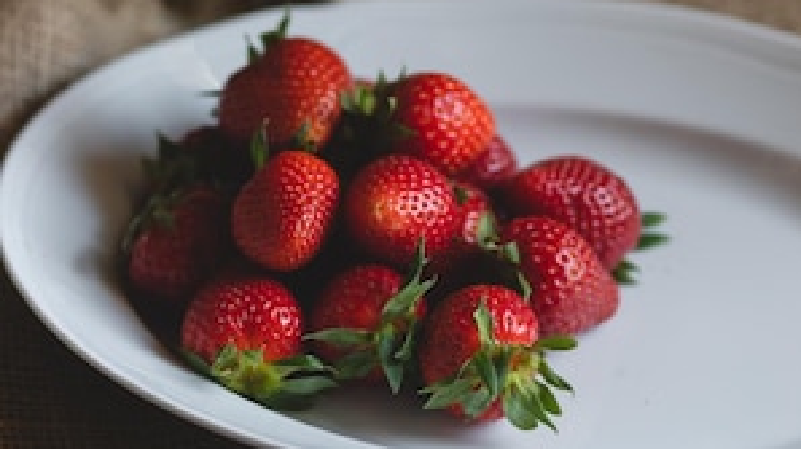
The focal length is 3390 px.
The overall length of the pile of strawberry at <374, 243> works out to 4.8 inches.
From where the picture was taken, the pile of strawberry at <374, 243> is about 32.7 inches away.
